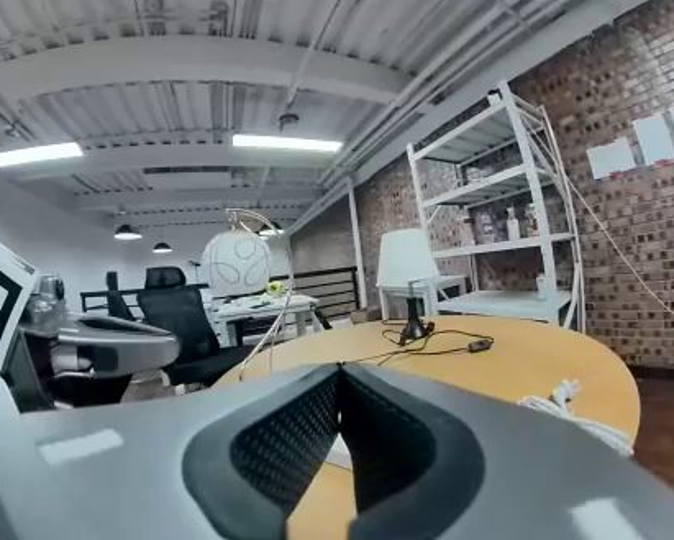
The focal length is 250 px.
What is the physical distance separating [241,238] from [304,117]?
9.201 ft

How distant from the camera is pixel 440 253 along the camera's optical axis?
166.8 centimetres

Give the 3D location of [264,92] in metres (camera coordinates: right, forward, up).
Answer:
(-0.751, 2.080, 1.766)

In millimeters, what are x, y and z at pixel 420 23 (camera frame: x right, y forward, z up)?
(655, 1344, 1940)

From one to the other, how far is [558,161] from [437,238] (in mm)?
1381

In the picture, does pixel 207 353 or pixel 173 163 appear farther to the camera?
pixel 173 163

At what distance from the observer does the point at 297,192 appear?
456.5cm

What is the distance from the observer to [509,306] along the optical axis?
1.28m

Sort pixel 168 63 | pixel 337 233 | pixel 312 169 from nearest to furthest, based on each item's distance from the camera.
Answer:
pixel 168 63 < pixel 312 169 < pixel 337 233

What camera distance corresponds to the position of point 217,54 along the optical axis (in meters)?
1.29

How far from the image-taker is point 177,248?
14.700ft

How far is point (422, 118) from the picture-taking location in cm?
228.1

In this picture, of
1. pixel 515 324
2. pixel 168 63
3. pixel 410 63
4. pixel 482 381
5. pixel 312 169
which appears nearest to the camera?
pixel 482 381

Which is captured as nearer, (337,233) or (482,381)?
(482,381)

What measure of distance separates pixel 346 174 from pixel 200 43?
279.7 cm

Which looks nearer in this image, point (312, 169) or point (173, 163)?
point (173, 163)

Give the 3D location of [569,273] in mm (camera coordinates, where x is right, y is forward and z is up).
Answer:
(1546, 1273, -62)

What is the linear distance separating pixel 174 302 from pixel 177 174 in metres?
2.39

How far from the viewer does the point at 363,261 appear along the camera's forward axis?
3850 mm

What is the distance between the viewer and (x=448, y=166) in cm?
211.4

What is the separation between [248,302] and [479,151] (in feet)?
7.60

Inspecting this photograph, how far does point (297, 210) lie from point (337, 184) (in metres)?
1.28

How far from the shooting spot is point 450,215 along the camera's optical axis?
2.25m
